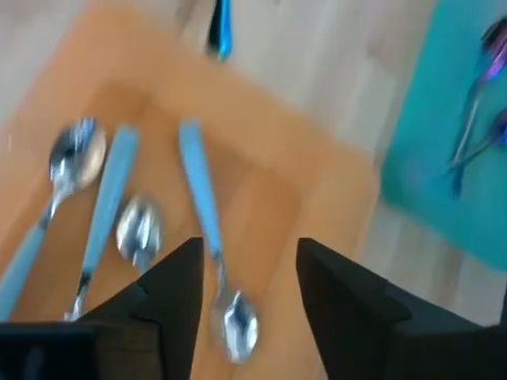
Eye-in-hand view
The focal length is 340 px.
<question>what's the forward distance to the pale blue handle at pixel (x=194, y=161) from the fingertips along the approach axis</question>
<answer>0.13 metres</answer>
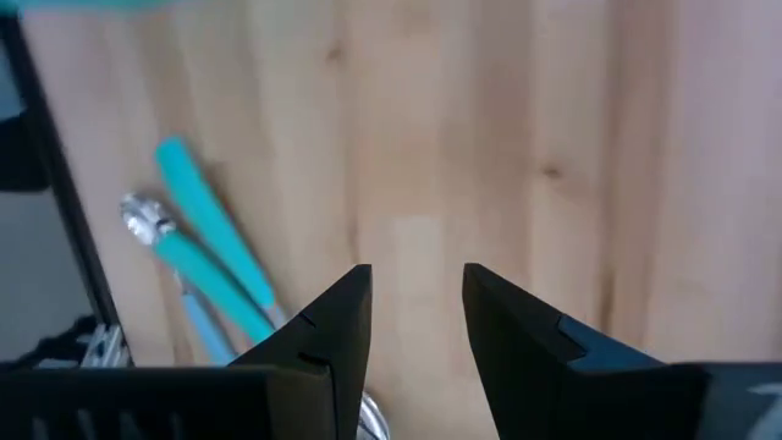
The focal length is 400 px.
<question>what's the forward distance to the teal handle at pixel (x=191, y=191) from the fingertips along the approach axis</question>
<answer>0.12 metres</answer>
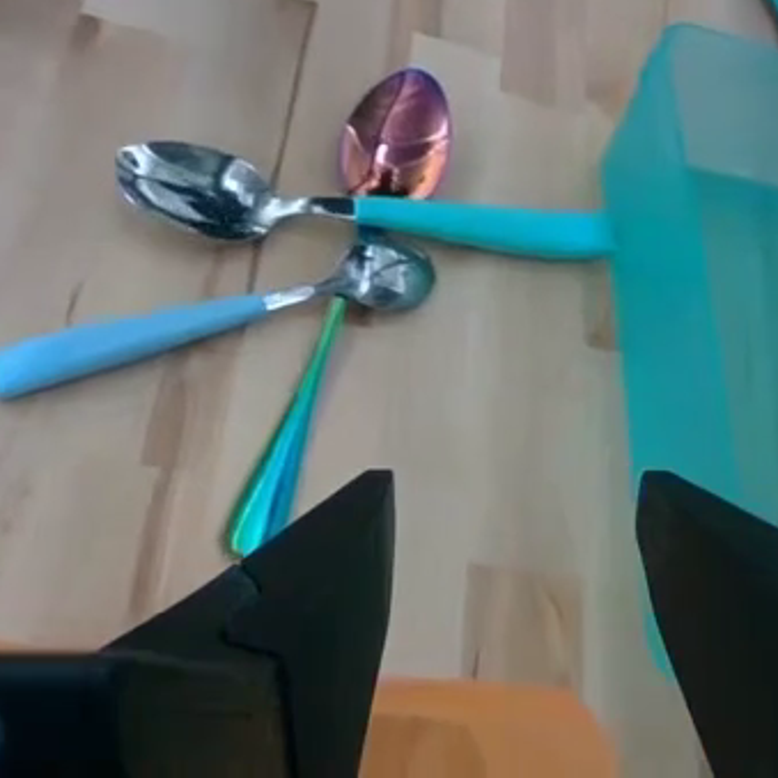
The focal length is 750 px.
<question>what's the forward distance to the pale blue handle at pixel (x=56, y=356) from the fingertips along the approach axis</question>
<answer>0.12 metres</answer>
